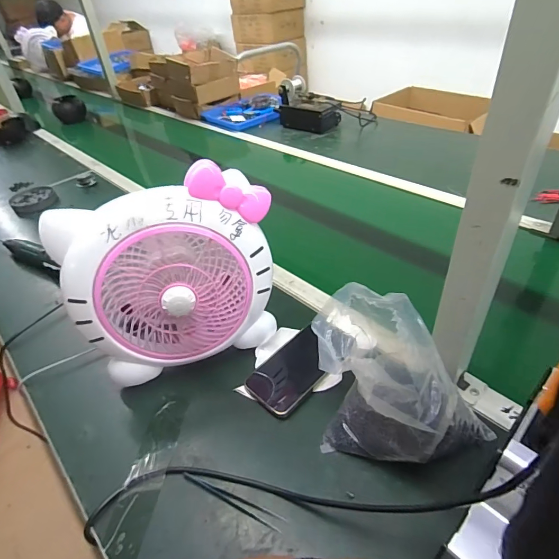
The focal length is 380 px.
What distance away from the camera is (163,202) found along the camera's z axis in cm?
42.8

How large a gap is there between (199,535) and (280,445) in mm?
127

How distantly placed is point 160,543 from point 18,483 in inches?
45.70

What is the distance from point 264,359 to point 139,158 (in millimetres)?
1906

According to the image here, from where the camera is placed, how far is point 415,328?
0.41 meters

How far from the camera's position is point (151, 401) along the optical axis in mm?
520

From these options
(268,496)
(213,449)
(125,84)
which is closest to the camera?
(268,496)

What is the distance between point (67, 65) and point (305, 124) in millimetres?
1791

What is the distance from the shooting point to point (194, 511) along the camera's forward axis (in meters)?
0.40

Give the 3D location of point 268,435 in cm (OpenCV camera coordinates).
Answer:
(-1.4, 19.4, 47.3)

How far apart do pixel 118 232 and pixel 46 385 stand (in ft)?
0.98

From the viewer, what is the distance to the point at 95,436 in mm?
493

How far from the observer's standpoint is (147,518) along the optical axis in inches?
16.07

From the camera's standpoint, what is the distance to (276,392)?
26.73 inches

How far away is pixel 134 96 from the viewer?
180.4 centimetres

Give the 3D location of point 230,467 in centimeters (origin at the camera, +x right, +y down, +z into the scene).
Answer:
(-5.8, 22.1, 44.6)

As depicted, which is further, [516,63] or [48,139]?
[48,139]

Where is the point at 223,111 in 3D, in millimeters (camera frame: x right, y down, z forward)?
(-218, -655, 1484)

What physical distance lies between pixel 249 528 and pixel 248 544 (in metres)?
0.01

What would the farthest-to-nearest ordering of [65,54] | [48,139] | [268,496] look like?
[65,54]
[48,139]
[268,496]

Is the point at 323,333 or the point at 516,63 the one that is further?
the point at 323,333

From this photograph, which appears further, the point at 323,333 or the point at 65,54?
the point at 65,54

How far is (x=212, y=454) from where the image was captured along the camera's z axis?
18.03 inches
